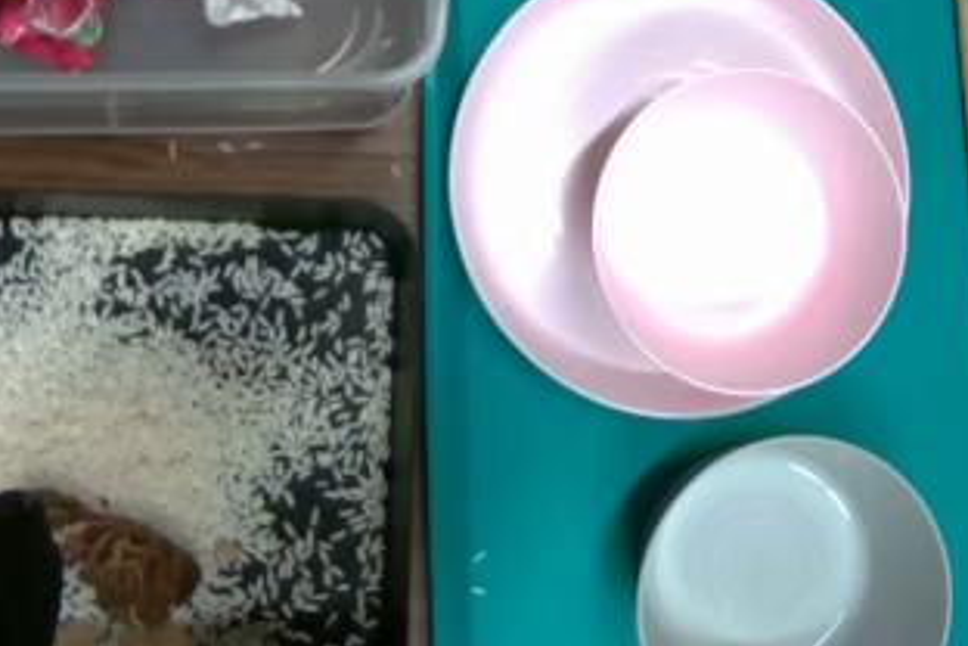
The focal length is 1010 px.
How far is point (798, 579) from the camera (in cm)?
41.1
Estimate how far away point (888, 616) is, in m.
0.391
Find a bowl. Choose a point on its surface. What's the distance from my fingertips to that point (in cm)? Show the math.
Where the fingertips would meet: pixel (533, 549), depth ≈ 9.5 cm
Bowl: pixel (798, 579), depth ≈ 41.1 cm
Forward = object depth - fingertip depth = 41.1 - 9.5 = 31.6 cm
Right of the fingertips ≈ 10.5 cm
Down from the fingertips ≈ 12.5 cm
Total distance = √(forward² + right² + down²) = √(31.6² + 10.5² + 12.5²) = 35.6 cm
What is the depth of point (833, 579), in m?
0.412
